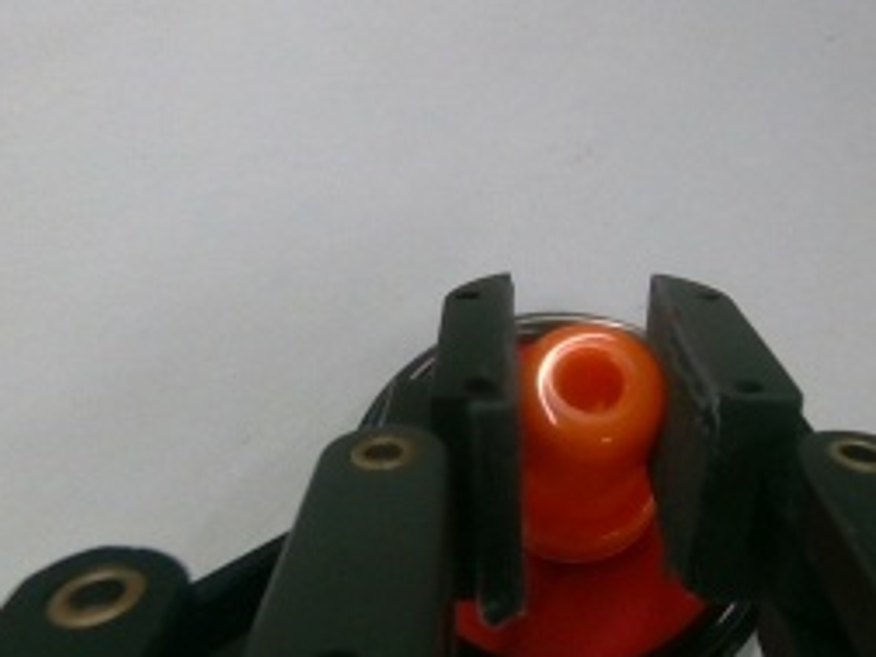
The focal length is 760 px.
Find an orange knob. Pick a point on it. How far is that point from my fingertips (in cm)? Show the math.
Where the fingertips would meet: at (561, 384), depth ≈ 10.8 cm
Orange knob: at (592, 373), depth ≈ 9.9 cm
Ahead = object depth - fingertip depth = 9.9 - 10.8 = -0.9 cm
Right of the fingertips ≈ 0.4 cm
Down from the fingertips ≈ -0.1 cm
Total distance = √(ahead² + right² + down²) = √((-0.9)² + 0.4² + (-0.1)²) = 1.0 cm
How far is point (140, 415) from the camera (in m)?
0.133
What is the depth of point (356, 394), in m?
0.137
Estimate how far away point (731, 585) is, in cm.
8.5
